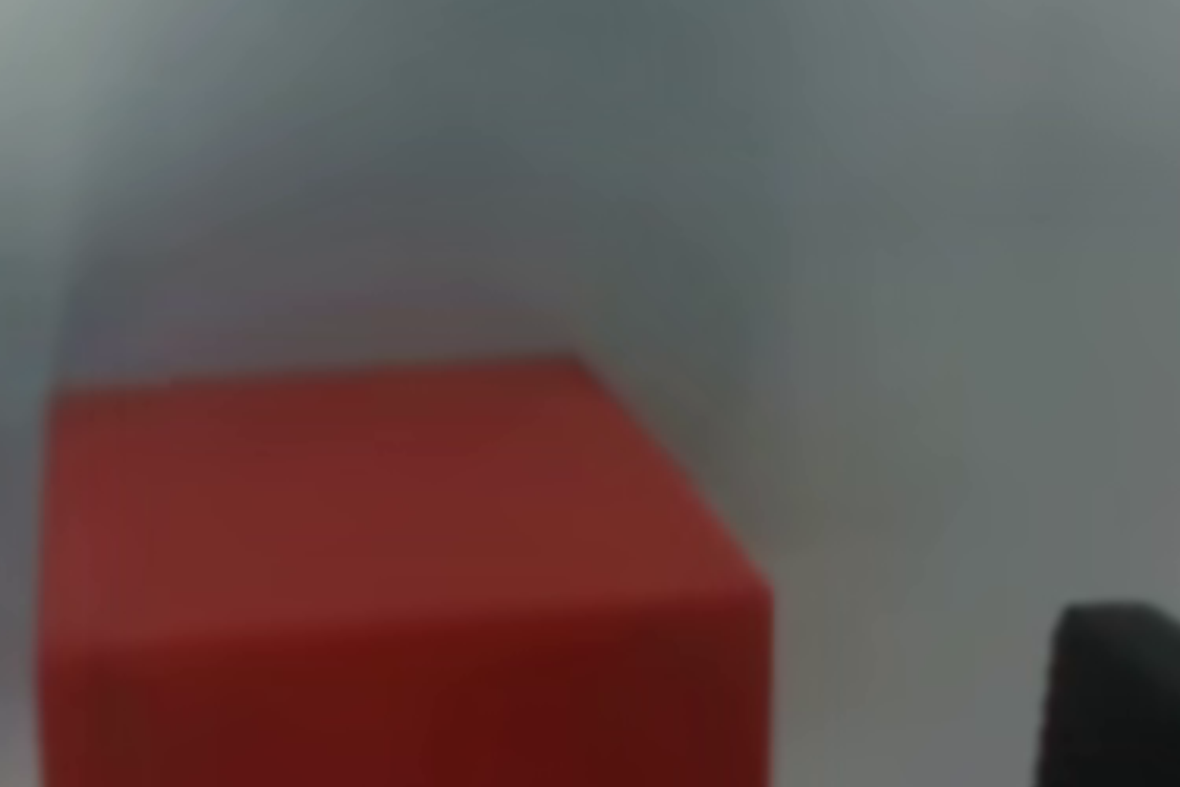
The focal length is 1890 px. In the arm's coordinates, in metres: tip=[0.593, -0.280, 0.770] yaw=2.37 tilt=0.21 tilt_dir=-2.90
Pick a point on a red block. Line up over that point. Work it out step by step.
Red block: pixel (410, 643)
Going straight down, the gripper lands at: (438, 732)
Offset right in the image ≈ -0.005 m
Offset up in the image ≈ 0.016 m
Image right, in the arm's axes = (cos(yaw), sin(yaw)) = (cos(2.37), sin(2.37)) = (-0.717, 0.697)
Image up, in the arm's axes = (-sin(yaw), cos(yaw)) = (-0.697, -0.717)
Move = offset right × image right + offset up × image up = -0.005 × (-0.717, 0.697) + 0.016 × (-0.697, -0.717) = (-0.008, -0.015) m
Goal = tip + move = (0.593, -0.280) + (-0.008, -0.015) = (0.585, -0.295) m
Length of the move = √((-0.008)² + (-0.015)²) = 0.017 m
Lined up before moving (within 0.02 m)? 0.017 < 0.02, so yes
